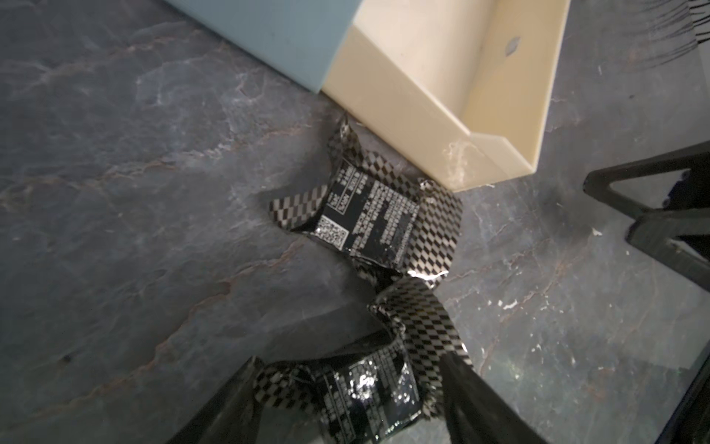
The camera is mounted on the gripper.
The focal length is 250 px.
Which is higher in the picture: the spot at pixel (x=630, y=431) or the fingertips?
the fingertips
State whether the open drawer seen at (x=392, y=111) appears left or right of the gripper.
right
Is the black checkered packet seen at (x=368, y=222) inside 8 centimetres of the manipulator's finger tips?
yes
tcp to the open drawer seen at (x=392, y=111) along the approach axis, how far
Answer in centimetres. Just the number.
4.8
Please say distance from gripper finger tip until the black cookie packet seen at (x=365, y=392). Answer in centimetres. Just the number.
0.9
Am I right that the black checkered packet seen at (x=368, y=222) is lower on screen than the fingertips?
no
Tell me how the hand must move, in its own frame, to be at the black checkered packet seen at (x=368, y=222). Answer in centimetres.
right 0.7, up 4.2, forward 3.1
